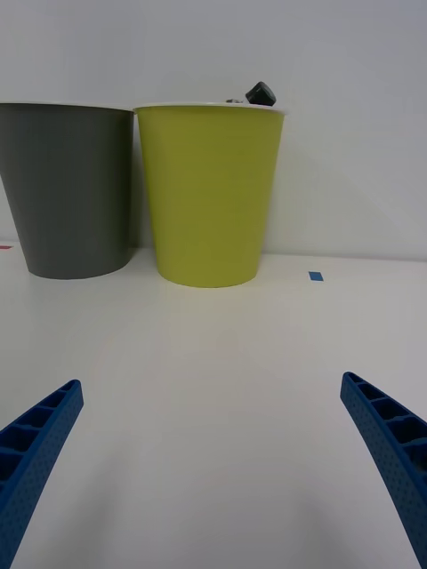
Say which is more distant from the camera: the spot at pixel (387, 534) or the spot at pixel (144, 29).
the spot at pixel (144, 29)
Point to the gray bin, then give the depth in inches.
(68, 191), 18 in
Say which is nearer to the lens: the light green bin at (211, 195) or the spot at pixel (286, 116).
the light green bin at (211, 195)
Compute the norm of the vector from the spot at pixel (14, 348) to the spot at pixel (263, 451). Roughly is fine.
10 in
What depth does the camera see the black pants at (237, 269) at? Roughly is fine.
black pants not found
